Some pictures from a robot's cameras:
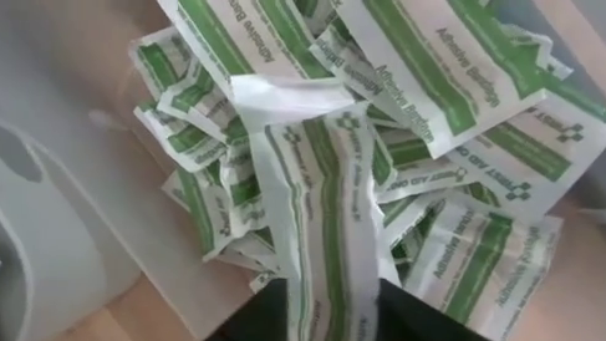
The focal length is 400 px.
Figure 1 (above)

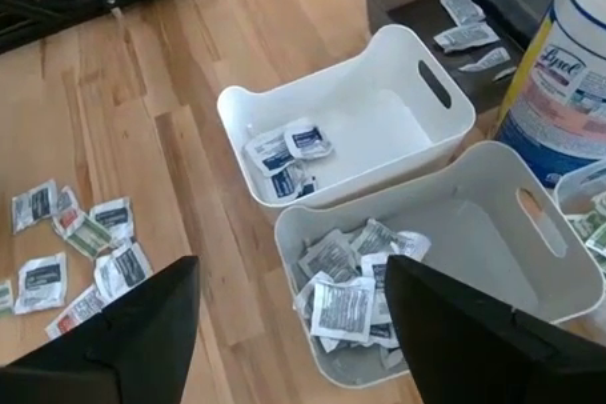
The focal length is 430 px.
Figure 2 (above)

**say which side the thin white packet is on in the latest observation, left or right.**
left

